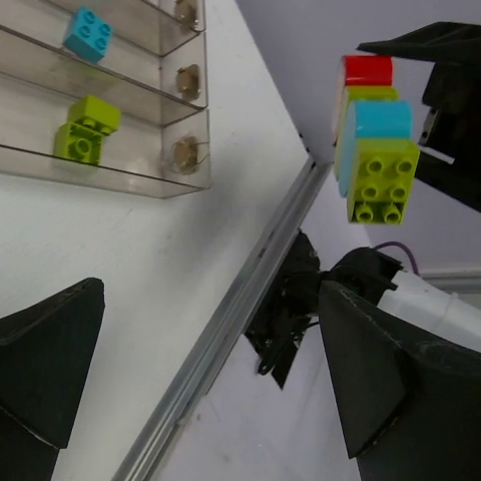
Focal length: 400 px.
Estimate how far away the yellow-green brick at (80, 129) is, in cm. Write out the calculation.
Actual size ≈ 3.3 cm
Endpoints: (66, 122), (103, 140)
Apparent size = sqrt((103 - 66)^2 + (140 - 122)^2) = 41 px
Distance from the camera = focal length * actual size / apparent size = 400 * 3.3 / 41 = 32.2 cm
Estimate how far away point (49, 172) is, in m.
0.30
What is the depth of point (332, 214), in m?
0.70
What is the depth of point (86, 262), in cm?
34.2
